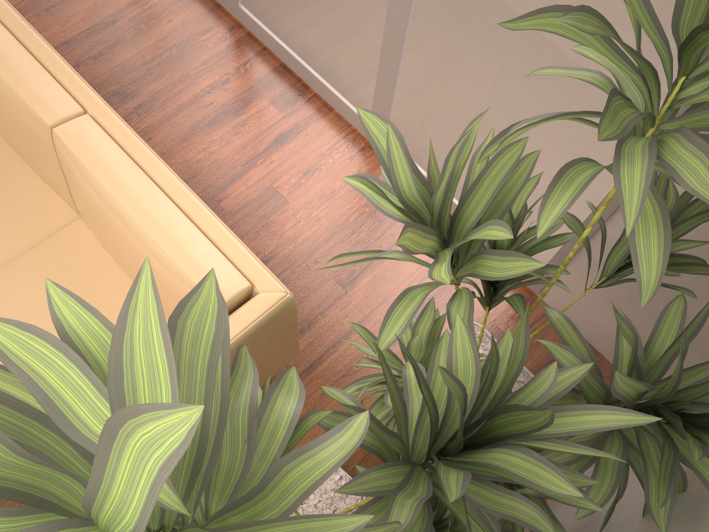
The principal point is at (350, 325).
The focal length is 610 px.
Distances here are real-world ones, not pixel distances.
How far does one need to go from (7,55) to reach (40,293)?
0.77 meters

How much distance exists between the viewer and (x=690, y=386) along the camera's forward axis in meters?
1.39

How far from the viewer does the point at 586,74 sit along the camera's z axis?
45.7 inches

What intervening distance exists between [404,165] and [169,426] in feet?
2.97

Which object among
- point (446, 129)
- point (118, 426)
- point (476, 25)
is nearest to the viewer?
point (118, 426)

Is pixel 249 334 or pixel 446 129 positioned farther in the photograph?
pixel 446 129

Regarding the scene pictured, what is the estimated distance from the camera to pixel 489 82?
2.06 metres

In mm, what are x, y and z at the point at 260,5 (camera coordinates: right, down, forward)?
(-415, -1487, 2846)

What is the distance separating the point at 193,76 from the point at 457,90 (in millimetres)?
1432

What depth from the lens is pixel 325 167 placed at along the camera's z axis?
286 cm

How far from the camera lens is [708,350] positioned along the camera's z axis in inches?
84.0

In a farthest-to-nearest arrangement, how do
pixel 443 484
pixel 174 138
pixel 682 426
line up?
pixel 174 138 → pixel 682 426 → pixel 443 484

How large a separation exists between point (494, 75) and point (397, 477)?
1.43 meters

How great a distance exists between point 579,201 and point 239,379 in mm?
1605

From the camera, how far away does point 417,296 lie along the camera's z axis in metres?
1.38

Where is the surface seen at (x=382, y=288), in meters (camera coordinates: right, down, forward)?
(0.14, -0.16, 2.67)

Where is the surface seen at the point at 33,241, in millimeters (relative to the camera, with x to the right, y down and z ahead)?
(-1143, -303, 2207)

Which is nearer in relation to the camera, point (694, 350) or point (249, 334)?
point (249, 334)

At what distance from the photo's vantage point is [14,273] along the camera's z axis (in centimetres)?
215

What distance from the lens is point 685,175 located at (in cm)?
93

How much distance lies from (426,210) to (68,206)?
158cm

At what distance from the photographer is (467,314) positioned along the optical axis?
1368mm

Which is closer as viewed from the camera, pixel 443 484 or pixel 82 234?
pixel 443 484
